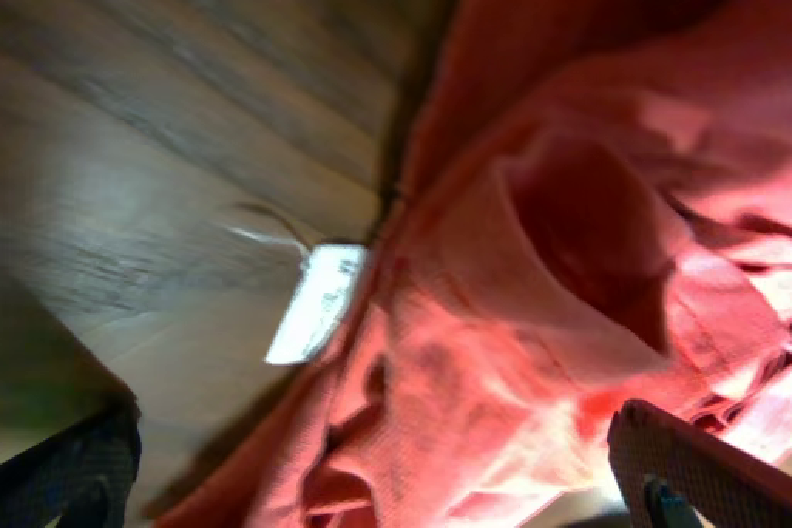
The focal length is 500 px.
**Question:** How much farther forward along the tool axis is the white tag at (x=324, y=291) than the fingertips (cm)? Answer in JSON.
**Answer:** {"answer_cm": 1.2}

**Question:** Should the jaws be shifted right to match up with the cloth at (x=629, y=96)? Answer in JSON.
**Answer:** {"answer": true}

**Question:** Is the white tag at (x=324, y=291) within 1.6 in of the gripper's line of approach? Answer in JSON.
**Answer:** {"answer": true}

